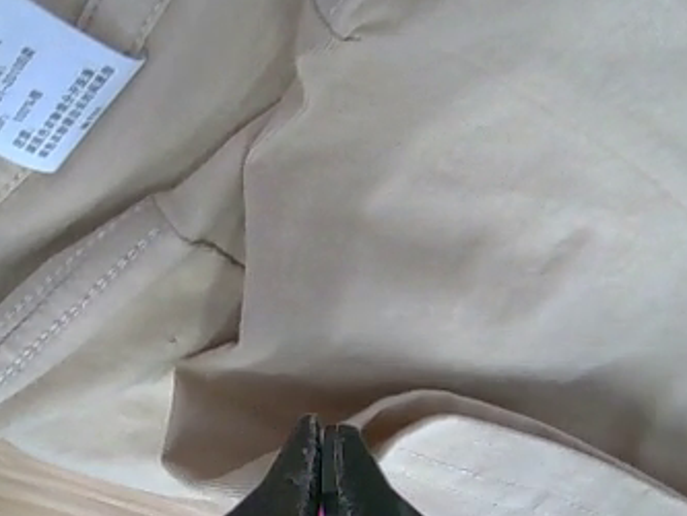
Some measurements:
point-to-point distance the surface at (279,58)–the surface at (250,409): 7.9 centimetres
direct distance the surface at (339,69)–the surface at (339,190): 2.7 centimetres
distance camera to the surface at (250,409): 18.7 centimetres
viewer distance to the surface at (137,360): 18.1 centimetres
